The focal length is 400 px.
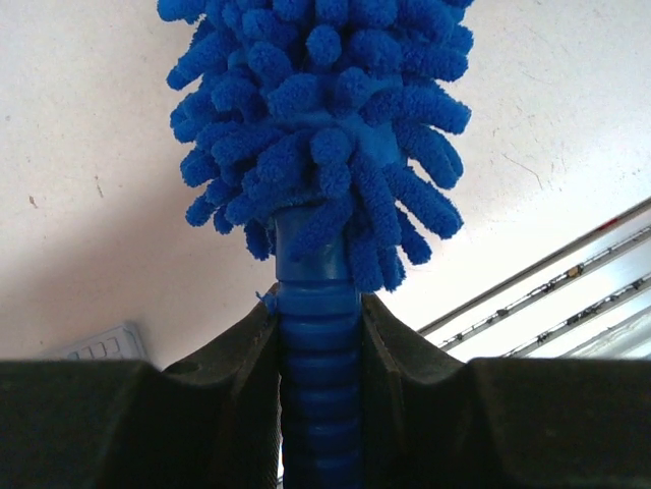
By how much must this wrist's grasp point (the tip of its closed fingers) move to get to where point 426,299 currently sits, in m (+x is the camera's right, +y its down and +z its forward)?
(0.075, 0.022, 0.142)

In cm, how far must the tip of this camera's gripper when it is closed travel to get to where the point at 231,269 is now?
16.8

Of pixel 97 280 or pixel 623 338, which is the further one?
pixel 97 280

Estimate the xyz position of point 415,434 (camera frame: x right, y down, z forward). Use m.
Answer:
(0.013, 0.028, 0.058)

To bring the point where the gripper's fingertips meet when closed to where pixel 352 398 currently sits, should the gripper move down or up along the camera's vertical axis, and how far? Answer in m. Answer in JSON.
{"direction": "down", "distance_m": 0.026}

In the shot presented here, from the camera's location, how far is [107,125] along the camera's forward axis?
1.018 feet

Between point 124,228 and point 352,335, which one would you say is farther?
point 124,228

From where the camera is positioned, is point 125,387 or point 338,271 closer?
point 125,387

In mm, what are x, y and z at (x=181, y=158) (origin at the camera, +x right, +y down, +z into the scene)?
(-111, -66, 306)

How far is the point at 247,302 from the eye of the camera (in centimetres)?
30.1

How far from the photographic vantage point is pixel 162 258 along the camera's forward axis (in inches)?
12.04

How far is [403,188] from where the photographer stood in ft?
0.357

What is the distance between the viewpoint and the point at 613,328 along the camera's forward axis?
0.923 ft

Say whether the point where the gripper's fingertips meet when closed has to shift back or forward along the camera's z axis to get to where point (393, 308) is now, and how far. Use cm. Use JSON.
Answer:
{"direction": "forward", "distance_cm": 14.4}

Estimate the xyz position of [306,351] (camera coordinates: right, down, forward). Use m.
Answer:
(-0.005, 0.031, 0.114)

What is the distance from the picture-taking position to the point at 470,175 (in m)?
0.290

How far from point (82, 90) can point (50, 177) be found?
0.242 ft

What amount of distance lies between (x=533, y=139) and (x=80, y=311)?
36.6 centimetres

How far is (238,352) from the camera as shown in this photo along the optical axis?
8.4cm

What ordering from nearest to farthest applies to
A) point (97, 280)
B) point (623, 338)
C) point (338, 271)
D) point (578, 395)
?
point (578, 395) → point (338, 271) → point (623, 338) → point (97, 280)

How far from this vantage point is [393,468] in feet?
0.237

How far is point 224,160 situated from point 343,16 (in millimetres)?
46

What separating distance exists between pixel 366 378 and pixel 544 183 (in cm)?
24.6

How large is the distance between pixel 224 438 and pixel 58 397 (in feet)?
0.100

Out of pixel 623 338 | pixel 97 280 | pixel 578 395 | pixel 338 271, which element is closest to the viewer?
pixel 578 395

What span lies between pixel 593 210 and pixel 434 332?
0.143 m

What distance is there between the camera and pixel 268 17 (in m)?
0.099
